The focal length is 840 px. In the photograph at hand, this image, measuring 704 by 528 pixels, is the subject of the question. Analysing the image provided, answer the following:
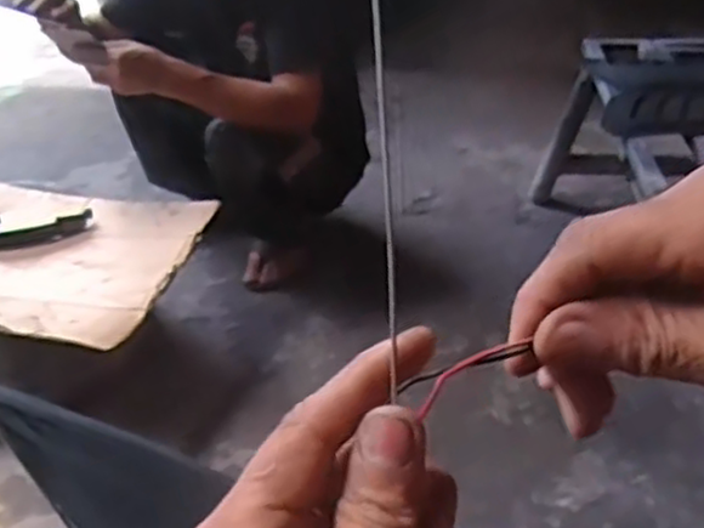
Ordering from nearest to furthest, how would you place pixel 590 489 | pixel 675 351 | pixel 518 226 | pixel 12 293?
pixel 675 351, pixel 590 489, pixel 12 293, pixel 518 226

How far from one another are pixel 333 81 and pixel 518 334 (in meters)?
1.436

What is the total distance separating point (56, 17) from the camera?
1.294 m

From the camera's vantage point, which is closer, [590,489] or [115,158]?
[590,489]

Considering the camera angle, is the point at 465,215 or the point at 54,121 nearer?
the point at 465,215

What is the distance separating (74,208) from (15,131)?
98.8 cm

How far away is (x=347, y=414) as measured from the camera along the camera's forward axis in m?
0.246

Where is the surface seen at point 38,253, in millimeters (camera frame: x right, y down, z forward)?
(-530, -18, 1393)

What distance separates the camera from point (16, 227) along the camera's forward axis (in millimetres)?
1418

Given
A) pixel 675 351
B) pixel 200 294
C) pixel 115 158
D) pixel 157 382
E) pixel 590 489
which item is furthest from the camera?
pixel 115 158

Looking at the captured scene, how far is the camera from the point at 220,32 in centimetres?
149.0

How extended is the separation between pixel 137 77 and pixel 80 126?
116.1 cm

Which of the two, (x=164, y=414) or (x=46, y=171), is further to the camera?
(x=46, y=171)

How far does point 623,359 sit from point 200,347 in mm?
1312

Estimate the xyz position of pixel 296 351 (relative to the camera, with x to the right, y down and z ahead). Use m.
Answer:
(-0.097, 0.153, 1.459)

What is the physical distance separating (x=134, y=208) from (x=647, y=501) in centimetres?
94.3

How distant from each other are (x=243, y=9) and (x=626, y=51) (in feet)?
2.666

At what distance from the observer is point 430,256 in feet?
6.735

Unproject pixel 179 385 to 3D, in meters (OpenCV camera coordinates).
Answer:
(-0.302, 0.212, 1.447)

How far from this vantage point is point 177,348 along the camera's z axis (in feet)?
4.961

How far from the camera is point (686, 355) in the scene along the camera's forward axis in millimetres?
244

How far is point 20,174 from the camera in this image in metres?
2.321

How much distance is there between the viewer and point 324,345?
1.483 metres
